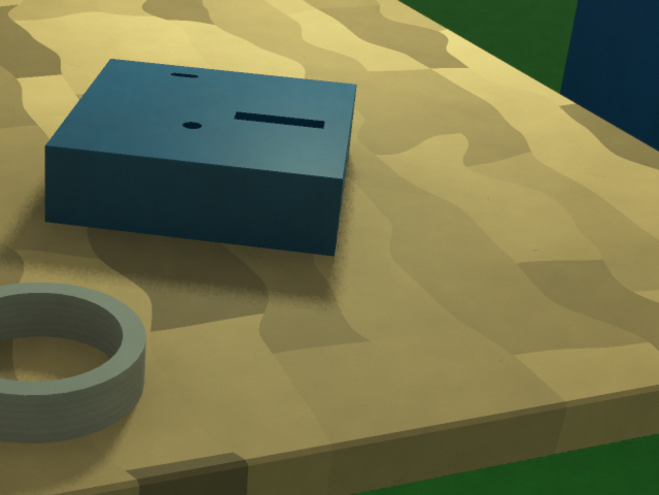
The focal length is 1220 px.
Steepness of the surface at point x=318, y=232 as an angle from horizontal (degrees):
90
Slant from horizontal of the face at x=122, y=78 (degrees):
0
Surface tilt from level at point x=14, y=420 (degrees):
90
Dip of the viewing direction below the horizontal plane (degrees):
26
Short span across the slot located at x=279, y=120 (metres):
0.013
